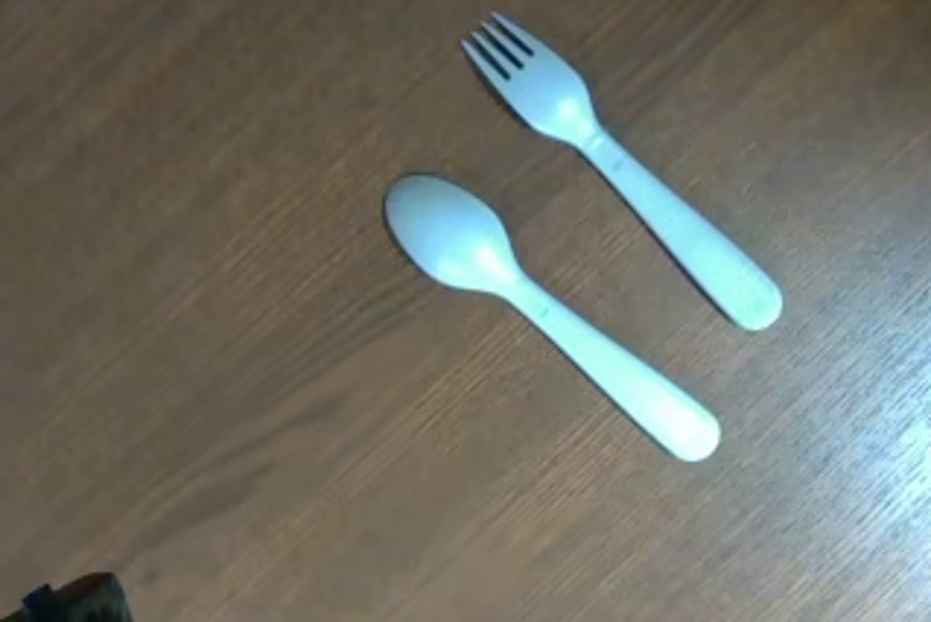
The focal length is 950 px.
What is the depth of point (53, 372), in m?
0.350
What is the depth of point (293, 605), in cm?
36.9
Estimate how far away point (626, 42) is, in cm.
36.2
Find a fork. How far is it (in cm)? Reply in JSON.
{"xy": [520, 65], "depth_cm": 35.3}
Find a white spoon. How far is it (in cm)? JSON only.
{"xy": [447, 229], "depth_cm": 35.3}
